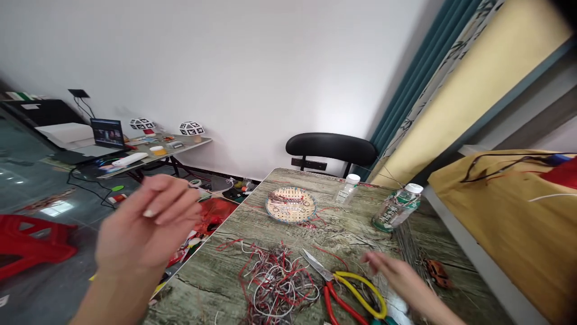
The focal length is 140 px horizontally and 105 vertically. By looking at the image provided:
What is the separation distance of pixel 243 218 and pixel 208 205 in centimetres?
83.5

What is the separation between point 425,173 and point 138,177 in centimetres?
184.2

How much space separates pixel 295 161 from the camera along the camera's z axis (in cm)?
108.4

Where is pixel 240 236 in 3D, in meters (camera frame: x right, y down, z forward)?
(-0.143, 0.293, 0.424)

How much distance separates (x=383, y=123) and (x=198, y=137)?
50.05 inches

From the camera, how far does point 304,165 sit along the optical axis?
1069 mm

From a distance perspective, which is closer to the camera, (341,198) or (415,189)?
(415,189)

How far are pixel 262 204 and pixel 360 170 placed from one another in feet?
2.070

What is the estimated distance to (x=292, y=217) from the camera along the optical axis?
1.588ft

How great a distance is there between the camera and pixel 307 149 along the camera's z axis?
84.6 centimetres

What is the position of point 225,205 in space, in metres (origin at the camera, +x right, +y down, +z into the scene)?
(-0.525, 0.468, 1.176)

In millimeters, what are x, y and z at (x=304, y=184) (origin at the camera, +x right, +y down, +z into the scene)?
(75, 131, 655)

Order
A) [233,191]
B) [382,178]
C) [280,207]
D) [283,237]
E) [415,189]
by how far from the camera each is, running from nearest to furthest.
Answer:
[415,189] < [283,237] < [280,207] < [382,178] < [233,191]

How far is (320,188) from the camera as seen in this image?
63.2 centimetres

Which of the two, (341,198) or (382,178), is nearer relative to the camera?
(341,198)

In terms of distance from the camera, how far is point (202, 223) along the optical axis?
0.977 meters

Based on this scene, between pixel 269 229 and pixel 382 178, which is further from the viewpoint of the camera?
pixel 382 178

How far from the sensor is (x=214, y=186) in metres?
1.487

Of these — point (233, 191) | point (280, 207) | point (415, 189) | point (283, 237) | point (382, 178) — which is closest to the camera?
point (415, 189)

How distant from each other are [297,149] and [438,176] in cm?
60.1

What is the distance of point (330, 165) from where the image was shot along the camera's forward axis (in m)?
1.025

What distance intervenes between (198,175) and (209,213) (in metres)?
0.735

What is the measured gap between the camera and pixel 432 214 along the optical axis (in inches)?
21.35
